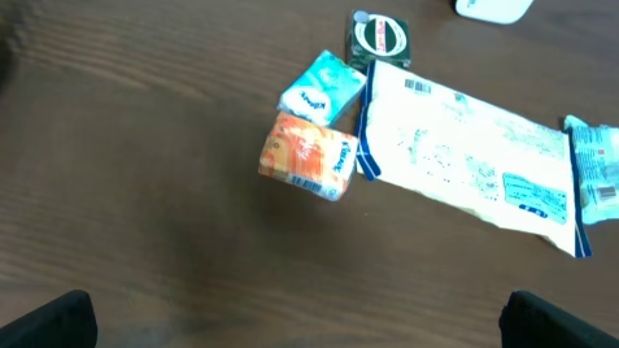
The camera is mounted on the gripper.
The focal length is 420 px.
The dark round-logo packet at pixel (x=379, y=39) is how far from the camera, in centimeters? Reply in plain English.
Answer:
Roughly 42.8 centimeters.
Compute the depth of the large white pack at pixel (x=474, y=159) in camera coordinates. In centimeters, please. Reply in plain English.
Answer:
The camera is 36.8 centimeters from the large white pack at pixel (x=474, y=159).
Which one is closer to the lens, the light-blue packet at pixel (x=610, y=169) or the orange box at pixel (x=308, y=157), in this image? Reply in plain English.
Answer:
The orange box is in front.
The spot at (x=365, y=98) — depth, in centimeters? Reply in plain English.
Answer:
Around 38.6 centimeters.
